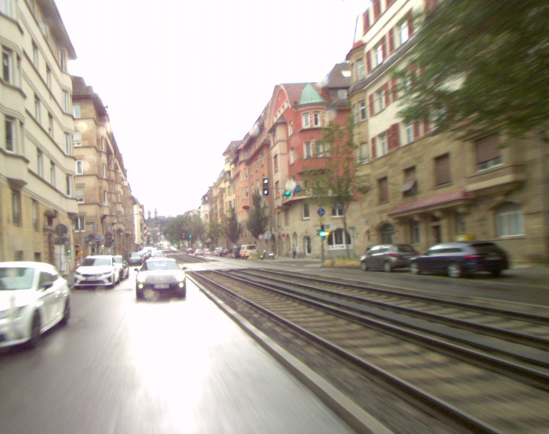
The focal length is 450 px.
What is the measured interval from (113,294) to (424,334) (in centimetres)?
1169

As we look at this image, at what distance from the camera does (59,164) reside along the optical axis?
95.5ft

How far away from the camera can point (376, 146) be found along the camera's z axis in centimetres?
3698

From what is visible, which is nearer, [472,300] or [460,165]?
[472,300]

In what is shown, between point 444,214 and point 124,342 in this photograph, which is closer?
point 124,342

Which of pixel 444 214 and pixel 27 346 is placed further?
pixel 444 214

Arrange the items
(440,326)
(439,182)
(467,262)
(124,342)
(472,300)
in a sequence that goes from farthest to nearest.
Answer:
(439,182) → (467,262) → (472,300) → (440,326) → (124,342)

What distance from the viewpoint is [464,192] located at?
2718 cm

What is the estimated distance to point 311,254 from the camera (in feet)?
180

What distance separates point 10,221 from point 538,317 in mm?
18306

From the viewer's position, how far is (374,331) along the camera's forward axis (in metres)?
9.04

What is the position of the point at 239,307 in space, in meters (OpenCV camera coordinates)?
(-1.18, 2.72, 13.75)

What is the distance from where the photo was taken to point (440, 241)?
30.4 metres

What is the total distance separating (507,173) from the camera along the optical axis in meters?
23.8

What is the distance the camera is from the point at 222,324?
10.4m

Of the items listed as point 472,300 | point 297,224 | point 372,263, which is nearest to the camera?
point 472,300

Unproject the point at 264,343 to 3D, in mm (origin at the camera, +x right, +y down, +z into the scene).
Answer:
(-252, 2256, 8152)

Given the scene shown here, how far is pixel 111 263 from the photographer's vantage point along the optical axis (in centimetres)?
1979

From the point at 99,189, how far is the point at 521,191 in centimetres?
3979

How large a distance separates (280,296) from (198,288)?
516cm

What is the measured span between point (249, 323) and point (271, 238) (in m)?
57.9

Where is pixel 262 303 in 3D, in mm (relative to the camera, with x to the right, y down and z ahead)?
(-538, 2778, 14695)

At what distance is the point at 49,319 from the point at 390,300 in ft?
33.9
